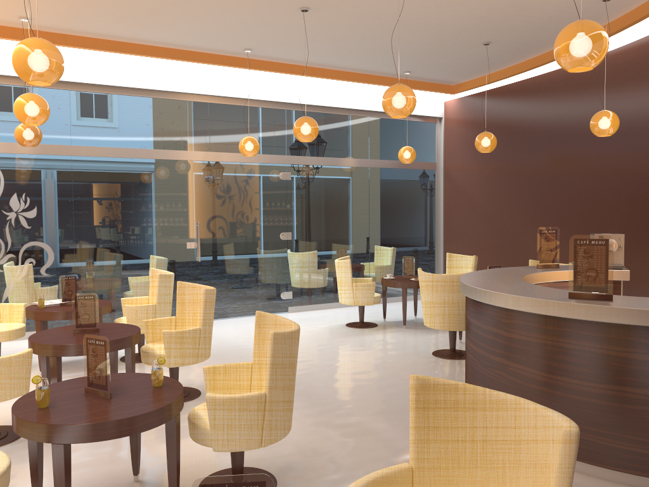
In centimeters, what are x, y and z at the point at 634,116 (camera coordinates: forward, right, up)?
(710, 391, 160)

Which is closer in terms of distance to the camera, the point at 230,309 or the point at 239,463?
the point at 239,463

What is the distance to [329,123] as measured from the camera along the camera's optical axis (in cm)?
973

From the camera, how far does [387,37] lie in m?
7.46

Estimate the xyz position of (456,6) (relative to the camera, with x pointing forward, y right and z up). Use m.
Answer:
(6.36, 1.49, 2.69)

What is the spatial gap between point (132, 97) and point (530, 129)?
6.14 m

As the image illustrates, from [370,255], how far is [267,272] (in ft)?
6.68

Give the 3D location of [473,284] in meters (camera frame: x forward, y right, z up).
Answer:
(4.42, 1.17, -0.32)

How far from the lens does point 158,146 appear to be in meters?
8.35

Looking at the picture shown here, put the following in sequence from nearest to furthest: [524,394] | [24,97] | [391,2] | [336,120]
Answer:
[524,394] < [24,97] < [391,2] < [336,120]

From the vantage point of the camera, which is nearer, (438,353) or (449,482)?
(449,482)

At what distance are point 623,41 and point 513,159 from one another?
2.47 metres

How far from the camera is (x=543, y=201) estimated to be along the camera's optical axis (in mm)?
8751

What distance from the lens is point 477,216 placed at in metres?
10.1

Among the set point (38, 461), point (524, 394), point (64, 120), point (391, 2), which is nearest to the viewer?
point (38, 461)

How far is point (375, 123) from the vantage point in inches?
401

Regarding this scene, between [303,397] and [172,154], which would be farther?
[172,154]

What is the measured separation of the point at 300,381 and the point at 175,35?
15.6 ft

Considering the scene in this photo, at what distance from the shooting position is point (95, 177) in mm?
7955

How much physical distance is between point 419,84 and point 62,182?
20.0ft

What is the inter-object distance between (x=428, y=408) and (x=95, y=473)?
251cm

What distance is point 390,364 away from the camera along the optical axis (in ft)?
20.3

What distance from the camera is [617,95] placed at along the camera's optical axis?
24.2 ft
